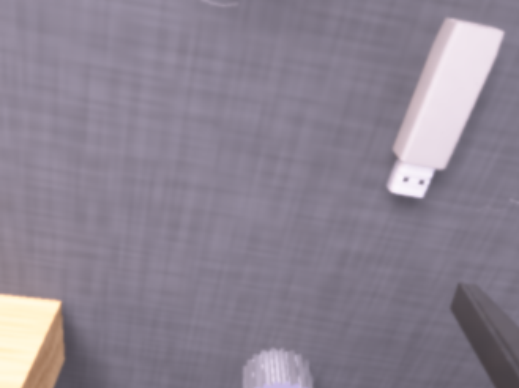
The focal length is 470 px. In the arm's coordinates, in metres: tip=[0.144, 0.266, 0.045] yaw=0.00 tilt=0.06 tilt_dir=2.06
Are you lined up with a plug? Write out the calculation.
Plug: pixel (442, 103)
Where the gripper would land: (225, 194)
Error right in the picture ≈ 0.055 m
Error up in the picture ≈ 0.031 m
Picture right, in the arm's axes = (cos(yaw), sin(yaw)) = (cos(0.00), sin(0.00)) = (1.000, 0.000)
Picture up, in the arm's axes = (-sin(yaw), cos(yaw)) = (0.000, 1.000)
Move = error right × picture right + error up × picture up = 0.055 × (1.000, 0.000) + 0.031 × (0.000, 1.000) = (0.055, 0.031) m
Goal = tip + move = (0.144, 0.266) + (0.055, 0.031) = (0.199, 0.297) m
Distance to move = √(0.055² + 0.031²) = 0.063 m
Lined up (within 0.02 m)? 0.063 ≥ 0.02, so no
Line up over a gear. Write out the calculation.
Gear: pixel (278, 380)
Where the gripper would land: (225, 194)
Error right in the picture ≈ 0.018 m
Error up in the picture ≈ -0.065 m
Picture right, in the arm's axes = (cos(yaw), sin(yaw)) = (cos(0.00), sin(0.00)) = (1.000, 0.000)
Picture up, in the arm's axes = (-sin(yaw), cos(yaw)) = (0.000, 1.000)
Move = error right × picture right + error up × picture up = 0.018 × (1.000, 0.000) + (-0.065) × (0.000, 1.000) = (0.018, -0.065) m
Goal = tip + move = (0.144, 0.266) + (0.018, -0.065) = (0.162, 0.201) m
Distance to move = √(0.018² + (-0.065)²) = 0.067 m
Lined up before the move (within 0.02 m)? 0.067 ≥ 0.02, so no
